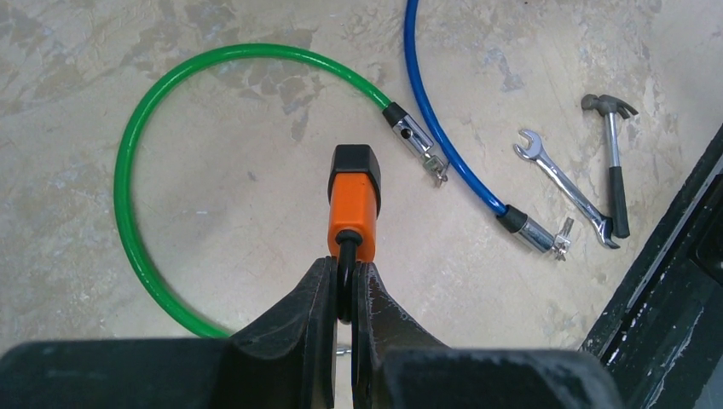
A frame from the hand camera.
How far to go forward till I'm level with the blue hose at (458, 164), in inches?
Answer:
7.7in.
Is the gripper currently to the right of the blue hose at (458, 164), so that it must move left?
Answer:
No.
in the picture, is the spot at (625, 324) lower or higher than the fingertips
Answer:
Lower.
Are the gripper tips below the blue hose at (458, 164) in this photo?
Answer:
Yes.
